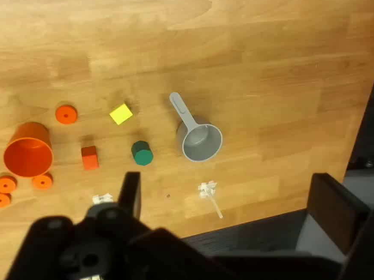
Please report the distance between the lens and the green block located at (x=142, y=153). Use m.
0.618
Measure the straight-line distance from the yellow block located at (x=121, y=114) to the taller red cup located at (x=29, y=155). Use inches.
7.2
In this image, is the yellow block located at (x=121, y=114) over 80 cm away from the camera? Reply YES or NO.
NO
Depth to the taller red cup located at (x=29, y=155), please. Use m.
0.553
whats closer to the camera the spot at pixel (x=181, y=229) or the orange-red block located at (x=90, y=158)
orange-red block located at (x=90, y=158)
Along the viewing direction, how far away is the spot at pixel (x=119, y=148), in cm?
64.1
